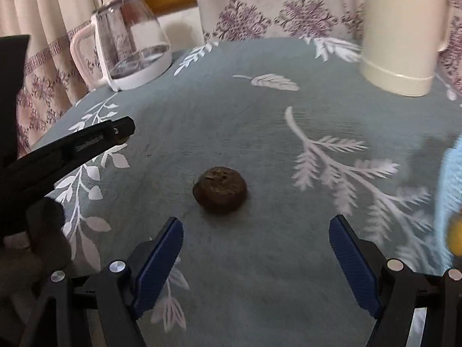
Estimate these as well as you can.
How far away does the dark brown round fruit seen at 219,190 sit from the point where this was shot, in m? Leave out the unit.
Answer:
0.168
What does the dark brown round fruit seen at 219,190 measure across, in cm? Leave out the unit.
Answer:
3.9
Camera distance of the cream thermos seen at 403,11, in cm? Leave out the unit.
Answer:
19.7
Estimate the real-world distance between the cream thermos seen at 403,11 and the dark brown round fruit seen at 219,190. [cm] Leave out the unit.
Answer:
29.4
